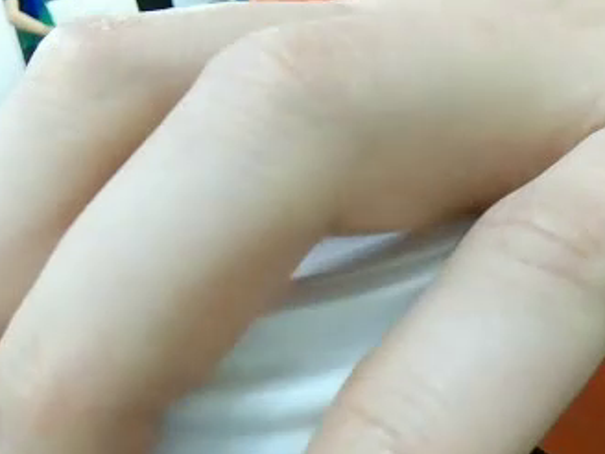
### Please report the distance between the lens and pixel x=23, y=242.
I'd say 7.3 cm.

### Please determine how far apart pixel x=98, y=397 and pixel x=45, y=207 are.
My estimate is 2.4 cm.

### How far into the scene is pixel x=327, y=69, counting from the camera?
Roughly 6.7 cm.

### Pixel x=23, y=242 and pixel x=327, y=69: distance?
3.9 cm

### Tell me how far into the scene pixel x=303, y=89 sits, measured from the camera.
6.6 cm.

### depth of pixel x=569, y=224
The depth is 6.4 cm.

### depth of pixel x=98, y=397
It's about 6.3 cm away.

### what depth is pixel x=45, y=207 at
Its depth is about 7.4 cm.

